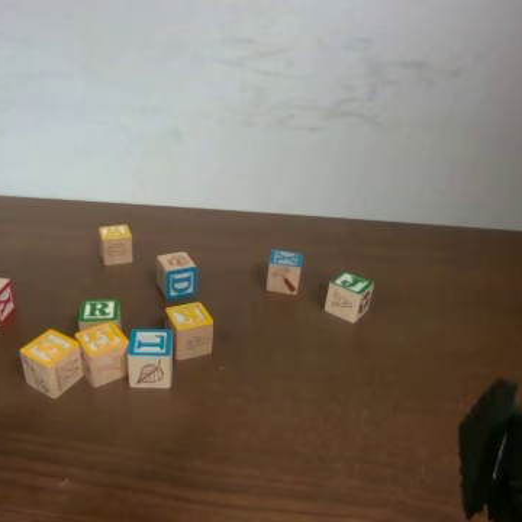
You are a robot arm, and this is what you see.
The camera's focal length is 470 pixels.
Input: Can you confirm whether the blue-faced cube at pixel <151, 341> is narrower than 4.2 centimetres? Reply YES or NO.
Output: YES
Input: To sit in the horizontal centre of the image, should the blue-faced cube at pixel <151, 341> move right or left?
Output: Right
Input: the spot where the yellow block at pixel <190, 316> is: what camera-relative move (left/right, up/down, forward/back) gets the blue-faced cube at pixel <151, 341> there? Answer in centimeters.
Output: Right: 3 centimetres, then up: 1 centimetre, then forward: 3 centimetres
